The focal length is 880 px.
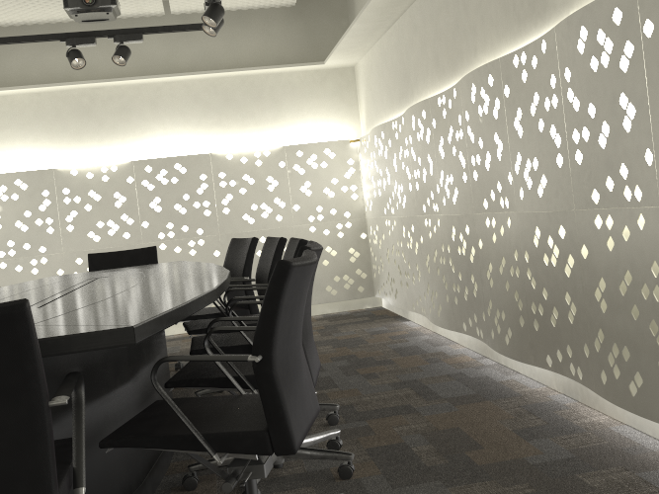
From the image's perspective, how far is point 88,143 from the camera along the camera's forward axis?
23.0ft

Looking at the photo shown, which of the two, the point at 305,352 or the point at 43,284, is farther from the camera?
the point at 43,284

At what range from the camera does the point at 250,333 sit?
365 cm

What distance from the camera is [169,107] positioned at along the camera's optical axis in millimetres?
7083

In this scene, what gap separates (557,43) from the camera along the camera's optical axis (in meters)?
3.01

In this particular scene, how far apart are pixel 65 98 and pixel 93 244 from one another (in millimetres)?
1180

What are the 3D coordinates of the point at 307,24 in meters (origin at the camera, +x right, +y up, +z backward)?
(-0.18, 1.84, -7.21)

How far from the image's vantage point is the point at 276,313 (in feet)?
6.59

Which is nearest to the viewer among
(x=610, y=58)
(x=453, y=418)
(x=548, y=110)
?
(x=610, y=58)

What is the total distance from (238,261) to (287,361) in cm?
292

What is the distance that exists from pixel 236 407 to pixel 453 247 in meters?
2.57

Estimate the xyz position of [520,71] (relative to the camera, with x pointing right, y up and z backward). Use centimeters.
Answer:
(76, 70, -344)

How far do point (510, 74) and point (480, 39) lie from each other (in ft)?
1.85

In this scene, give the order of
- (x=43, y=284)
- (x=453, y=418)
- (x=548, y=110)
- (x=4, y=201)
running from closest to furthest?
1. (x=548, y=110)
2. (x=453, y=418)
3. (x=43, y=284)
4. (x=4, y=201)

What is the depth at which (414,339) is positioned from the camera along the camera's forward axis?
5.42 metres

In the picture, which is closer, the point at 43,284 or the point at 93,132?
the point at 43,284

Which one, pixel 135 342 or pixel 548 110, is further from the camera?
pixel 548 110

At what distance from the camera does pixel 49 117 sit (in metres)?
6.96

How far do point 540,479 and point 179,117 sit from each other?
519 cm

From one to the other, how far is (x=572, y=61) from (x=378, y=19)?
2778 mm

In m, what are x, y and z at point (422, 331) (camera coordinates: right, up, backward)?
(0.61, -0.55, -5.71)

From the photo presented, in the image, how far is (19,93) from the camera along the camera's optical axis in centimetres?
688

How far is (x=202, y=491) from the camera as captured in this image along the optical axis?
2.88 meters
